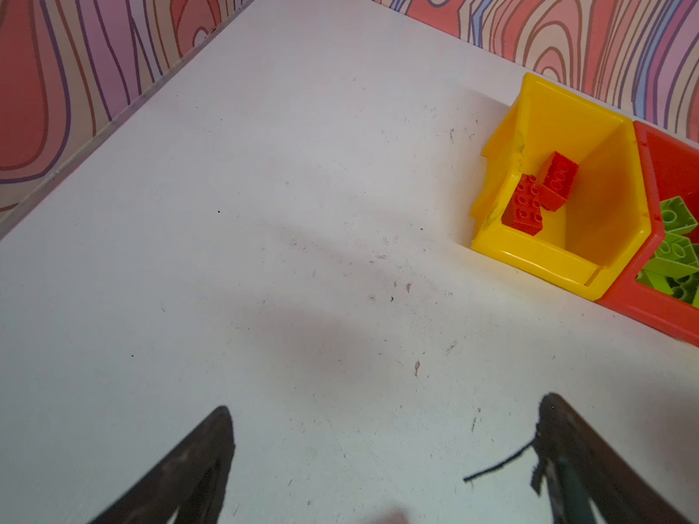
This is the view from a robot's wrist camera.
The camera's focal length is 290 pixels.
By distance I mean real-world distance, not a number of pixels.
> Could you work out the distance between point column 186, row 187 and point column 444, row 49? Tell me briefly.
I get 40.4 cm.
> What is the direct line distance between point column 567, row 182 and point column 90, row 293? Tell me briefly.
Approximately 45.6 cm.
> Quick one: depth of point column 444, row 49? Tell me briefly.
Somewhere near 42.8 cm.
> For this photo, is point column 22, row 336 or point column 186, row 187 closer to the camera? Tell me briefly.
Point column 22, row 336 is the nearer one.
> Estimate how far point column 436, row 148 lies from point column 22, row 336 in the physical scene. Tell me briefly.
Approximately 38.8 cm.
> Is it point column 90, row 293 or point column 436, row 148 that's closer to the camera? Tell me briefly.
I'd say point column 90, row 293.
